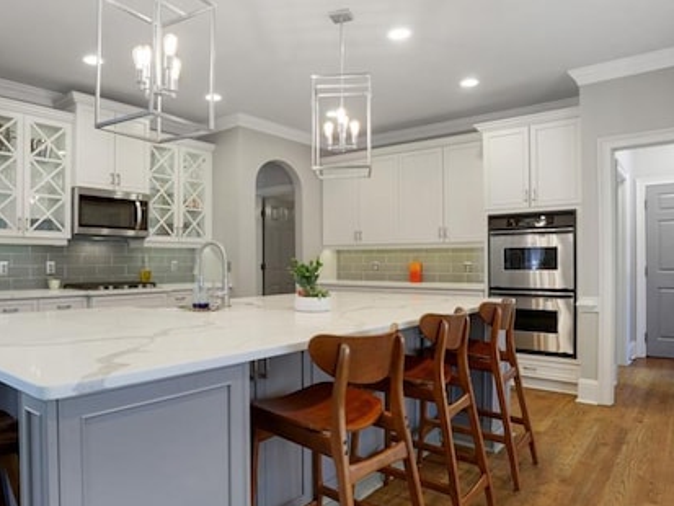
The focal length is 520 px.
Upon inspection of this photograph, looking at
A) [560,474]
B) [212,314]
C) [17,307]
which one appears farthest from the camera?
[17,307]

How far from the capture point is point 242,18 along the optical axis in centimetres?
317

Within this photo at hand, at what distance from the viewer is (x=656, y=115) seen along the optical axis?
4.08m

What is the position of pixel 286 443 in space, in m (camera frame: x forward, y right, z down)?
(1.99, -0.20, 0.75)

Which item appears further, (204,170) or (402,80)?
(204,170)

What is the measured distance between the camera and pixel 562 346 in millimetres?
4579

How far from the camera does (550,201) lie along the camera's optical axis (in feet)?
15.3

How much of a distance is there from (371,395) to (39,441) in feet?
3.65

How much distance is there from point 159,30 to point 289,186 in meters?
5.42

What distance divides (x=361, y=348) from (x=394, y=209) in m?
4.46

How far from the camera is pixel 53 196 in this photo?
4084 millimetres

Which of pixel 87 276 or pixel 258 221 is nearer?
pixel 87 276

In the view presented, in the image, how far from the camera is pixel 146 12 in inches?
120

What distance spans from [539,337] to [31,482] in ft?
14.4

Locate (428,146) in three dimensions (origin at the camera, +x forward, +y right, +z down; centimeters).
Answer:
(564, 94, -113)

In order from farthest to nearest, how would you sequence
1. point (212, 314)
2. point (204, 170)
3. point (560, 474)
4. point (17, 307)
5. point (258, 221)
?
1. point (258, 221)
2. point (204, 170)
3. point (17, 307)
4. point (560, 474)
5. point (212, 314)

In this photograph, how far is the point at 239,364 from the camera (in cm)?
142

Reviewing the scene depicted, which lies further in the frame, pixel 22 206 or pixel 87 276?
pixel 87 276

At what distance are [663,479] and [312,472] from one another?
1941mm

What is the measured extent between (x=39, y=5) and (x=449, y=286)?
13.7ft

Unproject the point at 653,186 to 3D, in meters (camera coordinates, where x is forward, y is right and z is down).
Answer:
(6.33, 3.58, -0.74)

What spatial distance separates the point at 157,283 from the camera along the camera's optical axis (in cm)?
515

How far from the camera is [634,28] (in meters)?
3.59
